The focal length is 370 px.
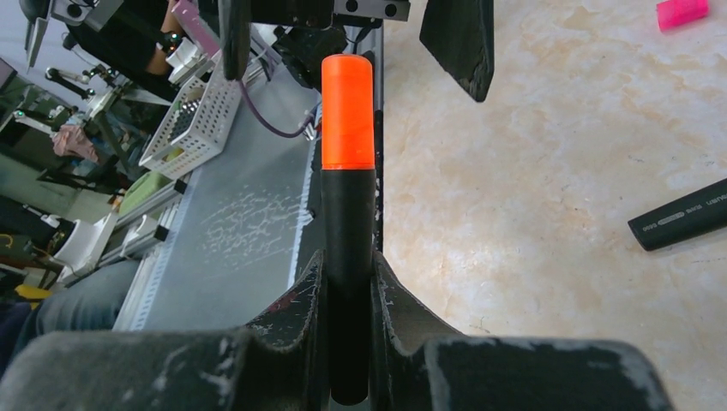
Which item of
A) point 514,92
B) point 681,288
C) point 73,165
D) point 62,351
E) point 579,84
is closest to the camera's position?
point 62,351

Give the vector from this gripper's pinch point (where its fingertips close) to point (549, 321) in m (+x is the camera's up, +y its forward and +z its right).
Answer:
(-0.059, 0.109, 0.134)

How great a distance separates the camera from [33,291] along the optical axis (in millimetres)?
3953

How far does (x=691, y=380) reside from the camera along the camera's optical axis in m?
0.20

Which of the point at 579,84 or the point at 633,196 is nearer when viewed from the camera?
the point at 633,196

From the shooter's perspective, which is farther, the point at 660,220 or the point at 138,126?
the point at 138,126

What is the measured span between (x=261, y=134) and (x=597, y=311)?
61.8cm

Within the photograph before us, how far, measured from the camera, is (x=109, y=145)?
3.12 meters

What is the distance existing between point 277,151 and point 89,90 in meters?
2.53

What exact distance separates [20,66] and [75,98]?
2.214 feet

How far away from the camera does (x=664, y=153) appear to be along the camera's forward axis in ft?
0.87

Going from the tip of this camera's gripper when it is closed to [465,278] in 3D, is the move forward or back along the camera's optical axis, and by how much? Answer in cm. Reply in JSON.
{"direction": "forward", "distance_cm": 16.4}

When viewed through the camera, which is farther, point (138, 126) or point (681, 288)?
point (138, 126)

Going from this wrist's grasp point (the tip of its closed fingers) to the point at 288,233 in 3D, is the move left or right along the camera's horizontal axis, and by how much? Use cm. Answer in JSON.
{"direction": "left", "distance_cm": 9.5}

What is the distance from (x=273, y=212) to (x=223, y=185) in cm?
21.3

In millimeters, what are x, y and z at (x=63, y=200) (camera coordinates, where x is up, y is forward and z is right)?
(88, 4338, -3562)

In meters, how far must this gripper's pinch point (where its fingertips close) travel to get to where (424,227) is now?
0.23

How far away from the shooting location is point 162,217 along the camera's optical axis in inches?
32.00

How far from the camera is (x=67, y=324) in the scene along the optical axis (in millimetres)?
771

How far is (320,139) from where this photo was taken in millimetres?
566

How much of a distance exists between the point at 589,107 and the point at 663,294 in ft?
0.56

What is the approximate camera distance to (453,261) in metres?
0.33

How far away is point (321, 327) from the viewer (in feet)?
0.25

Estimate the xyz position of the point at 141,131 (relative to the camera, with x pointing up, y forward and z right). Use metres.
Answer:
(0.716, 3.427, -2.068)

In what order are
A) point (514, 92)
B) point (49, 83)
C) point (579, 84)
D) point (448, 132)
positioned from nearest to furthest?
1. point (579, 84)
2. point (514, 92)
3. point (448, 132)
4. point (49, 83)

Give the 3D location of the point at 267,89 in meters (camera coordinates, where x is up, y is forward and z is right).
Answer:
(0.260, 0.810, -0.210)

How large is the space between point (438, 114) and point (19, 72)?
3.77 metres
